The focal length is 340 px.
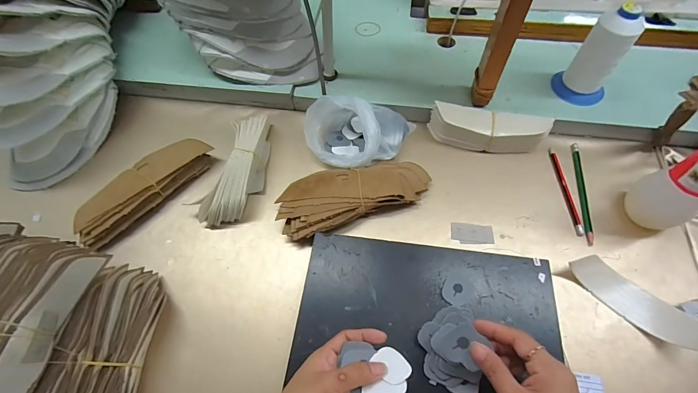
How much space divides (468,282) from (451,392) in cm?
12.3

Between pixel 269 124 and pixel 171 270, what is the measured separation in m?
0.270

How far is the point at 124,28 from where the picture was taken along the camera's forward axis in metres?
0.676

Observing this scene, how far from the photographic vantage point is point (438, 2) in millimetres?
660

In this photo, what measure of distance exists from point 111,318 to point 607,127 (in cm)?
73.6

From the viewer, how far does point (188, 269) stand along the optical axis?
1.524 ft

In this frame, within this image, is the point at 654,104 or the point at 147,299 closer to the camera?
the point at 147,299

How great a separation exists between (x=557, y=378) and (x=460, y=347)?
84mm

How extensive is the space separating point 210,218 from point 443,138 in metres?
0.376

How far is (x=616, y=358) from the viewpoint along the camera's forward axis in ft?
1.288

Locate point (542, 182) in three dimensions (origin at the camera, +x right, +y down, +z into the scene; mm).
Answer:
(292, -21, 515)

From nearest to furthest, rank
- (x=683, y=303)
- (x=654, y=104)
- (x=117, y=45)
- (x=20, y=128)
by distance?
1. (x=683, y=303)
2. (x=20, y=128)
3. (x=654, y=104)
4. (x=117, y=45)

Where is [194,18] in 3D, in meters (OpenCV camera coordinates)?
(-0.241, -0.278, 0.535)

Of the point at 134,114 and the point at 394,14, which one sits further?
the point at 394,14

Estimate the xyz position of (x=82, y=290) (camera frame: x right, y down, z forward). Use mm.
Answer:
(-308, 108, 394)

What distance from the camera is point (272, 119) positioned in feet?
1.951

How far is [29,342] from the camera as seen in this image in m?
0.333

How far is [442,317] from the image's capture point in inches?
15.21

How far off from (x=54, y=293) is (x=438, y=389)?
41.7 cm

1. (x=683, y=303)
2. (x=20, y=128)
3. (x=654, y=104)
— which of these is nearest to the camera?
(x=683, y=303)

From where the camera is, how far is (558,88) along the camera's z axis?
561 millimetres

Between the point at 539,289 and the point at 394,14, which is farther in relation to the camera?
the point at 394,14

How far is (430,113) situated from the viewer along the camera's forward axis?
559 mm
